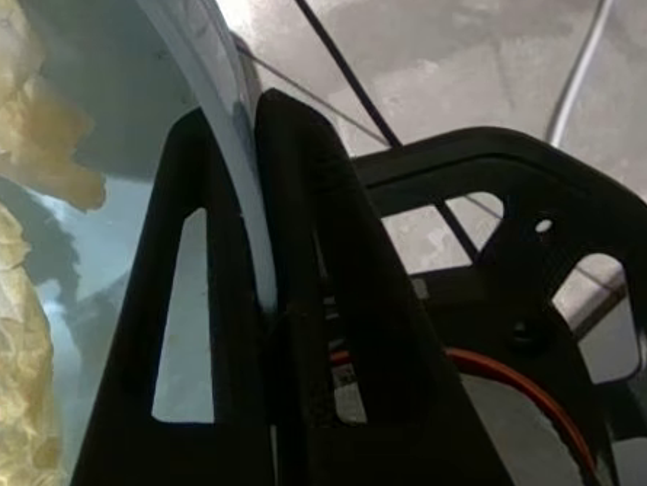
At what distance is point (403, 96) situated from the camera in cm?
73.6

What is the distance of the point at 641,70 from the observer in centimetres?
75.3

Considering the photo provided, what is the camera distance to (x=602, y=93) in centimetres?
75.9

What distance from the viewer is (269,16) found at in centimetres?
68.6
